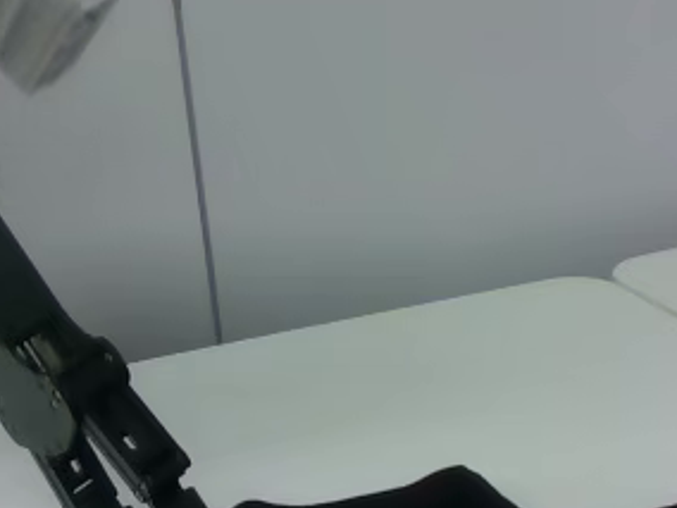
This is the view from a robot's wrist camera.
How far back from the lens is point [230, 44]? 79.5 centimetres
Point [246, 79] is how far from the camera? 80.4 centimetres
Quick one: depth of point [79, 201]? 80.2 centimetres
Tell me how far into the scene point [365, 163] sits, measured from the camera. 83.9 centimetres
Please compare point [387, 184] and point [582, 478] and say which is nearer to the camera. Point [582, 478]
